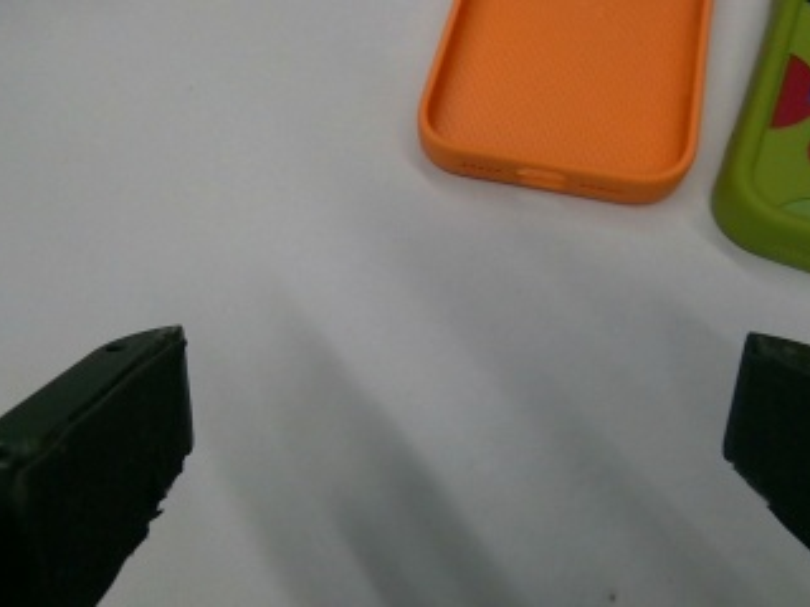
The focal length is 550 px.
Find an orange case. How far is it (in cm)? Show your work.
Pixel: (568, 87)
Edge pixels: (430, 78), (699, 105)
Size in pixels = √((699 − 430)² + (105 − 78)²) = 270 px
Actual size ≈ 7.6 cm
Distance from the camera = focal length × actual size / size in pixels = 550 × 7.6 / 270 = 15.5 cm
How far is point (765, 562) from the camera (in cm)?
11.2
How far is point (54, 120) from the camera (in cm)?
18.7
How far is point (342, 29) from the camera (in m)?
0.188
